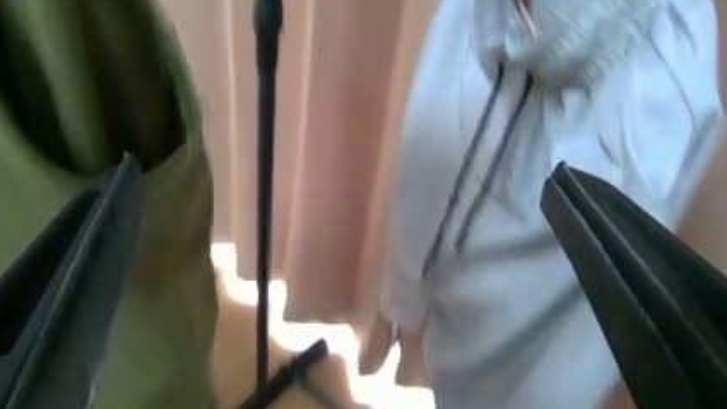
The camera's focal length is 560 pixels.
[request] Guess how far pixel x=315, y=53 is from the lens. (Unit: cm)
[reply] 79.6 centimeters
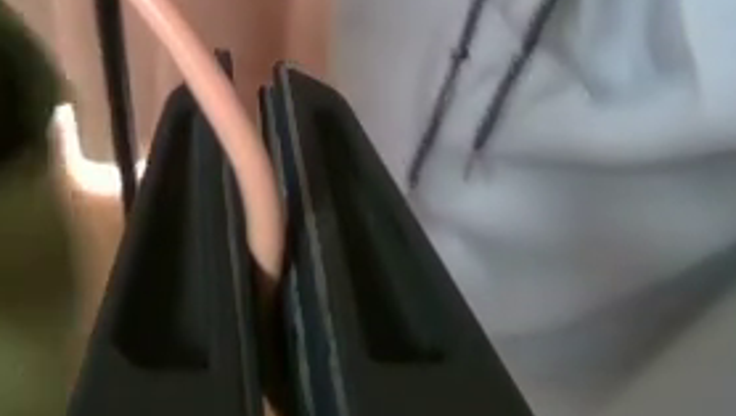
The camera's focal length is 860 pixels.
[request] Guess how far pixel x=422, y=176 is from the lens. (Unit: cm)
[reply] 48.2 centimeters
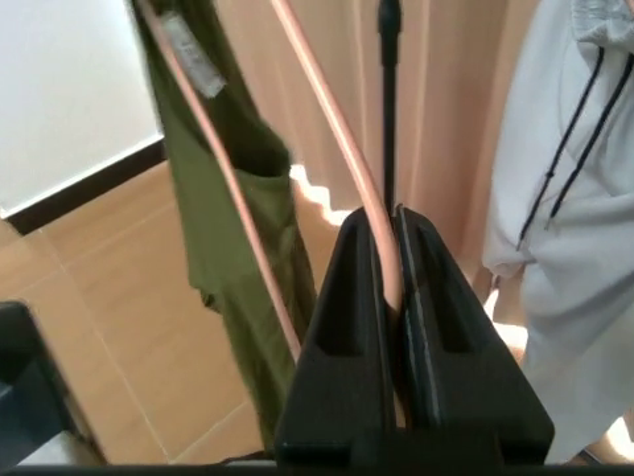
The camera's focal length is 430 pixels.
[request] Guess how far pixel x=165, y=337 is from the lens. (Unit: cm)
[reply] 125.1 centimeters
